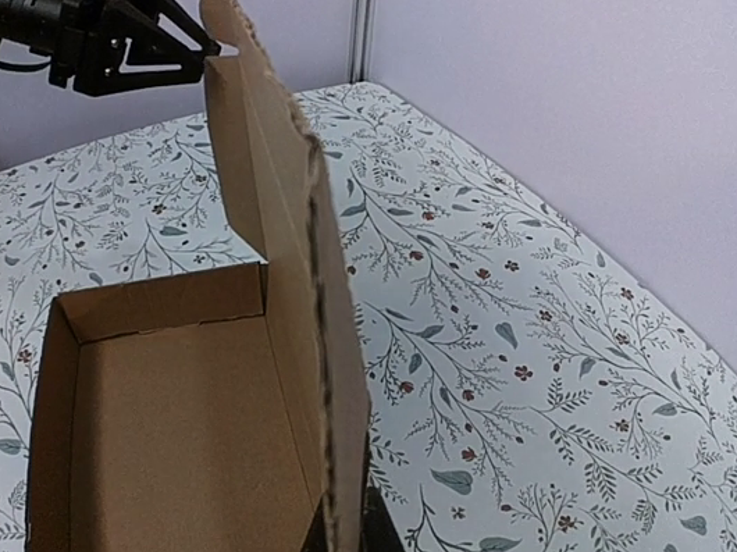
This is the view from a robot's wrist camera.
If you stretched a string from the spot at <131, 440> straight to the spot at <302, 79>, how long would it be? 719 mm
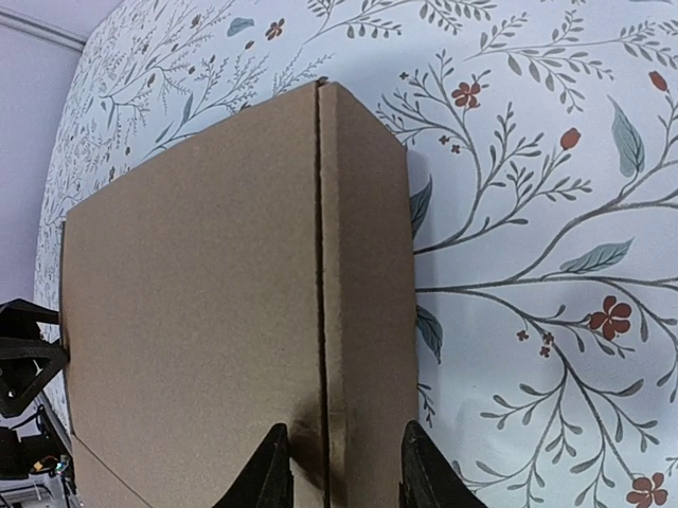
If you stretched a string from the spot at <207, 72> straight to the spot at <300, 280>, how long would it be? 225 mm
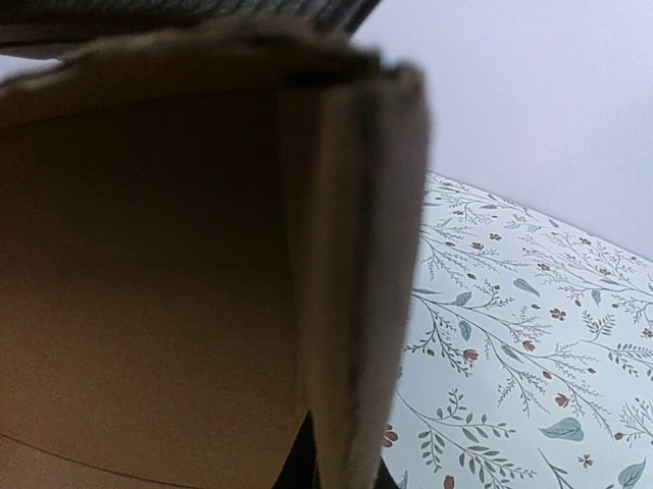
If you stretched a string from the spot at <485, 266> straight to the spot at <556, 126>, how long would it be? 256 mm
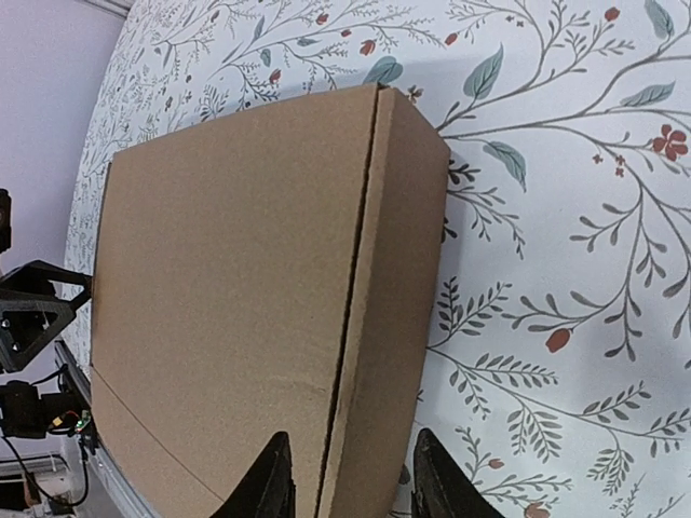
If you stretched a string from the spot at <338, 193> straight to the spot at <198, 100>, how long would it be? 255 mm
